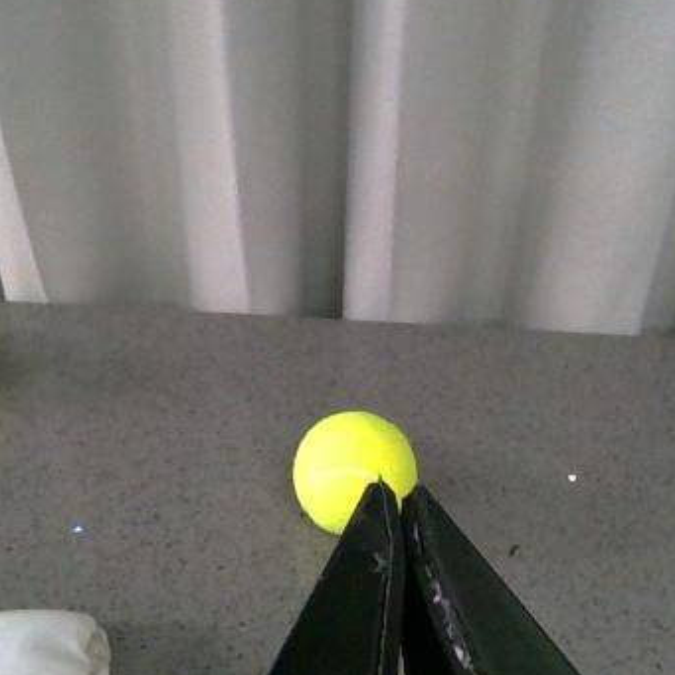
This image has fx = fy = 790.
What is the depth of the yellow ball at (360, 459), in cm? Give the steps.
Real span ≈ 6.5 cm
Edge pixels: (296, 495), (404, 436)
Apparent span = √((404 − 296)² + (495 − 436)²) = 123 px
Depth = focal length × real span ÷ apparent span = 790 × 6.5 ÷ 123 = 41.7 cm
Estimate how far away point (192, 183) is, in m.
0.594
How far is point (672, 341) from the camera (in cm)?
61.7
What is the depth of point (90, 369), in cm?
57.8
